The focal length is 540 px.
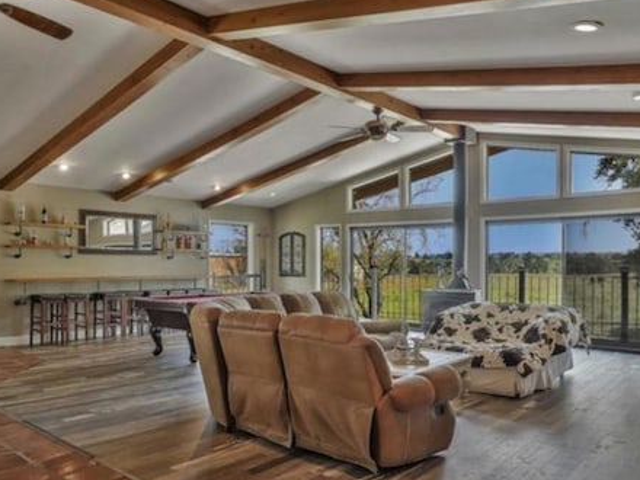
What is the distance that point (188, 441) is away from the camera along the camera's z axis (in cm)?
388

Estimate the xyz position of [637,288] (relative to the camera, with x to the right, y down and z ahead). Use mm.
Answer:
(4649, 730, 8397)

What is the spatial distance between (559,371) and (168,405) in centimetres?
422

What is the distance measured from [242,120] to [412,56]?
9.92ft

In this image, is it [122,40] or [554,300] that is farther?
[554,300]

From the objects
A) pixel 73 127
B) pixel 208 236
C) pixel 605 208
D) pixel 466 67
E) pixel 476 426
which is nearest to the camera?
pixel 476 426

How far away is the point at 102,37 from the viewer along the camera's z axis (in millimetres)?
4896

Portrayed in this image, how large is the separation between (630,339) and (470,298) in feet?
7.57

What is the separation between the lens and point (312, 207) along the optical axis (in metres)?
12.1

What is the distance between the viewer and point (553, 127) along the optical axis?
7.28m

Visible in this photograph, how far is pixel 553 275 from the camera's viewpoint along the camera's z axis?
911cm

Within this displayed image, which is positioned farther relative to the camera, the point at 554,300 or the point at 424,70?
the point at 554,300

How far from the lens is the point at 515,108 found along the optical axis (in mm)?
7333

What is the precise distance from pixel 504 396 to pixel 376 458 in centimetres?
252

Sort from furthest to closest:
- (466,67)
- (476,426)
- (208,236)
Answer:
(208,236), (466,67), (476,426)

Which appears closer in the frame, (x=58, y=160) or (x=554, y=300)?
(x=58, y=160)

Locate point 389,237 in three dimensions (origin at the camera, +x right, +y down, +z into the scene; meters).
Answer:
(1.38, -0.04, 11.17)

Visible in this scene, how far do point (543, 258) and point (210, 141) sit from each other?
18.8 ft

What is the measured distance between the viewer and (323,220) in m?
11.9

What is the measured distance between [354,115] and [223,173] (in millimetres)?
2752

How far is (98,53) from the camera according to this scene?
5.14m

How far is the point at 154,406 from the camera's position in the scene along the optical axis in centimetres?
477

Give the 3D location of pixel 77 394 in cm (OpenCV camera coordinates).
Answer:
(-240, 153, 510)
